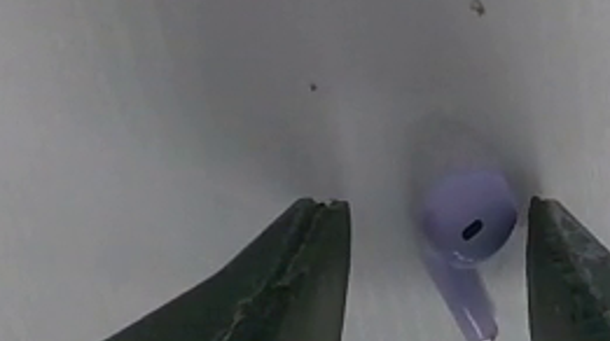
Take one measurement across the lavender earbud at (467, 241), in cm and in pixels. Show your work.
Real size ~ 1.3 cm
Edges: (420, 233), (500, 248)
Size in the image = sqrt((500 - 420)**2 + (248 - 233)**2) = 81 px
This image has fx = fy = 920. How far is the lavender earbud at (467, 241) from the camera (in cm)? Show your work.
Depth = focal length * real size / size in the image = 920 * 1.3 / 81 = 14.8 cm
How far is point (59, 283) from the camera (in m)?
0.163
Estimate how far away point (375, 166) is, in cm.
15.1
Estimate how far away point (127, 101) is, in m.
0.150
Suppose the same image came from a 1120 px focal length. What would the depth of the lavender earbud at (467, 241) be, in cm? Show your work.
Depth = focal length * real size / size in the image = 1120 * 1.3 / 81 = 18.0 cm
